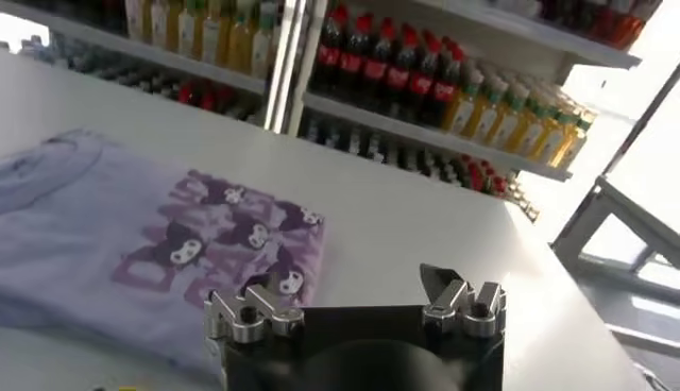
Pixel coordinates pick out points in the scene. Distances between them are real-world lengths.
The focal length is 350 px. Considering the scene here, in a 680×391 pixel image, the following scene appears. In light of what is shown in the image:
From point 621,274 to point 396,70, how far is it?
6.894 feet

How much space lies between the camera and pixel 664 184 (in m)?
1.821

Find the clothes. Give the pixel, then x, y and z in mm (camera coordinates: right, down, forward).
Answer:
(138,239), at (-168, 32, 286)

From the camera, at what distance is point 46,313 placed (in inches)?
8.59

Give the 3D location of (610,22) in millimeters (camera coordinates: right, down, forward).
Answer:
(725, -482, 951)

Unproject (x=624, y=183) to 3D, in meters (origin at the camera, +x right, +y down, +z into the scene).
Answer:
(0.754, -0.045, 0.939)

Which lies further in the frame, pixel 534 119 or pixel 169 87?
pixel 169 87

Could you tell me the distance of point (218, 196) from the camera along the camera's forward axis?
13.90 inches

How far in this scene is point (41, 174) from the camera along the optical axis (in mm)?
320

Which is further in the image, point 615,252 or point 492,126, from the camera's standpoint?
point 615,252

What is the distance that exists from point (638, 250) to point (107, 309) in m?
2.638

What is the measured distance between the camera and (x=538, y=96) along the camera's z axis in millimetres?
1040

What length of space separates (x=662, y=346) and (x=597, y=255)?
1.000 m

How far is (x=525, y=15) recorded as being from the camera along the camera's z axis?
948 mm

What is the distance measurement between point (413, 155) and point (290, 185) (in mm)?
914

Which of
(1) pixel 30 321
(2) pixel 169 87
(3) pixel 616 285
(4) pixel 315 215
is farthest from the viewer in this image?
(3) pixel 616 285

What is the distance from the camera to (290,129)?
1082 mm

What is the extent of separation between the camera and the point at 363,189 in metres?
0.480
